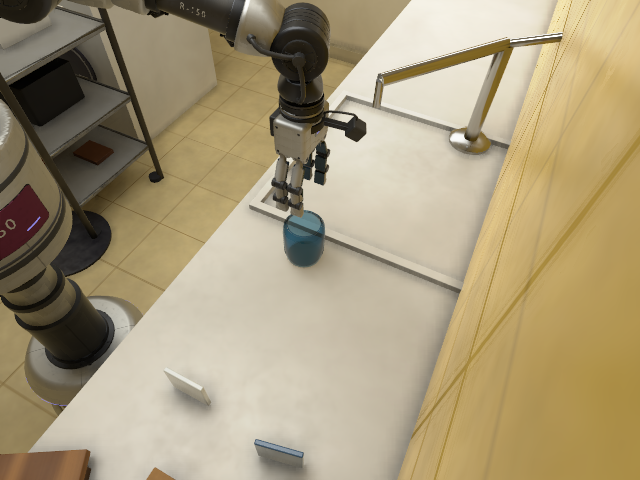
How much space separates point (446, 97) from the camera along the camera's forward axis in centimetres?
128.0

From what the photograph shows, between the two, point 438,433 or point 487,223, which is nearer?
point 438,433

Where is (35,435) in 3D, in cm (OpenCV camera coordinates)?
(-99.8, 68.6, 150.6)

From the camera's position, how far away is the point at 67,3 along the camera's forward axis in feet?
6.24

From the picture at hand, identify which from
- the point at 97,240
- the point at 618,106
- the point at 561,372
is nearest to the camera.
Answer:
the point at 561,372

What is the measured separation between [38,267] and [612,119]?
0.97 m

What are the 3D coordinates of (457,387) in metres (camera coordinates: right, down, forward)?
(0.145, 0.156, 0.454)

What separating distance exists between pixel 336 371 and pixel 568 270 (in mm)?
554

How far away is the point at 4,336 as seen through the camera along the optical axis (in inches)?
68.09

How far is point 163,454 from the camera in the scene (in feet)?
2.16

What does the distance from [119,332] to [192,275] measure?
0.63 m

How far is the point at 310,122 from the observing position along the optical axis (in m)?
0.60

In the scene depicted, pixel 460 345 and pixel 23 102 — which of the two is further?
pixel 23 102

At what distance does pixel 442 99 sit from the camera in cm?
127.3

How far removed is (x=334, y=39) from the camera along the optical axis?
121.21 inches

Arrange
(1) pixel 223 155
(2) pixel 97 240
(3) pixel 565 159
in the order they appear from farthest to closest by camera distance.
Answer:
(1) pixel 223 155 > (2) pixel 97 240 > (3) pixel 565 159

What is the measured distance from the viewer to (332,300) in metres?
0.84

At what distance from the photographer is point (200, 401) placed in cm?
70.6

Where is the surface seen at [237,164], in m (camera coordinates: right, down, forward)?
(-0.463, -0.423, 2.405)

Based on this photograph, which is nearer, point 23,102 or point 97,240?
point 23,102

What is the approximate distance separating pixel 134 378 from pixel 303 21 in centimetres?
61.7

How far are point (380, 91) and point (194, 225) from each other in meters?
1.47

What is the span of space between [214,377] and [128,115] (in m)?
1.99
